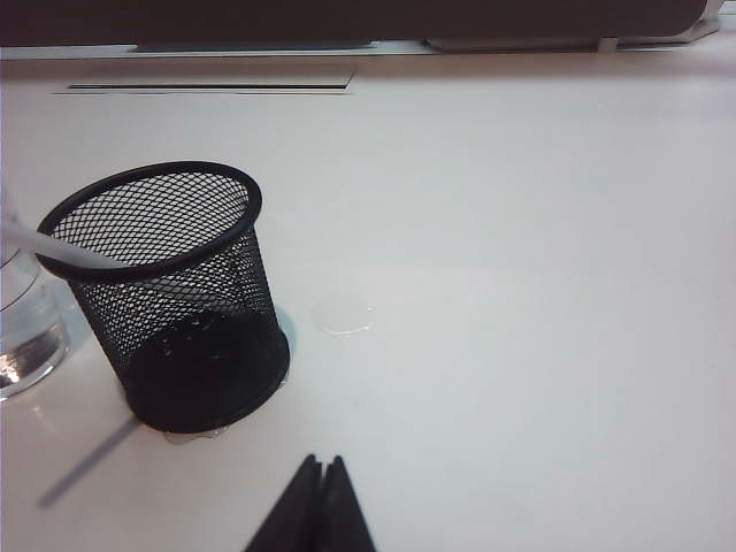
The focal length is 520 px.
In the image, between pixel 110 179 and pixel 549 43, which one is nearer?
pixel 110 179

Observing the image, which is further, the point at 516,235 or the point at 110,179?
the point at 516,235

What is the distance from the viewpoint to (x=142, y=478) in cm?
22.9

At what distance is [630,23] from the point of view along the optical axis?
0.653 metres

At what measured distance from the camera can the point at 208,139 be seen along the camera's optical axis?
1.714 feet

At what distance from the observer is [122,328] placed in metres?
0.212

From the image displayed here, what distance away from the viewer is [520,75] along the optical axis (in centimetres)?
62.8

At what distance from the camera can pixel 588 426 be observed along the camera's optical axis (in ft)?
0.782

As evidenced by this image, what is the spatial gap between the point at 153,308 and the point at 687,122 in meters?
0.507

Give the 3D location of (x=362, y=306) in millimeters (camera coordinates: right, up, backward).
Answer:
(-7, -19, -312)

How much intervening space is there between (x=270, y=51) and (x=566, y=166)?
0.506 meters

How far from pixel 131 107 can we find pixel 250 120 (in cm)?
15.7

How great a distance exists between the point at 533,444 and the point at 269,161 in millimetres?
345

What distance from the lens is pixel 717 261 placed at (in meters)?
0.329

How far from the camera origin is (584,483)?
21.6 cm

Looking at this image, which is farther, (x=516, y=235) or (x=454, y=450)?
(x=516, y=235)

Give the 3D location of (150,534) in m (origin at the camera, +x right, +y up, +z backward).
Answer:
(-0.089, -0.103, -0.209)
